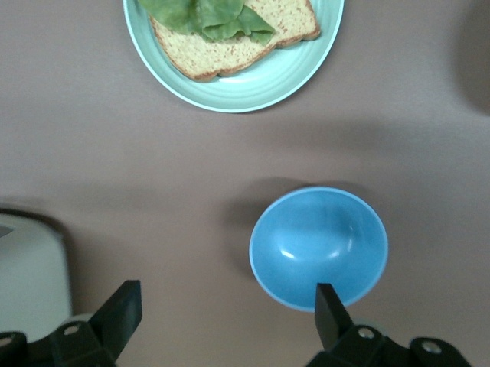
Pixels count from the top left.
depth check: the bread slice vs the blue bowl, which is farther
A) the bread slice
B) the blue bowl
B) the blue bowl
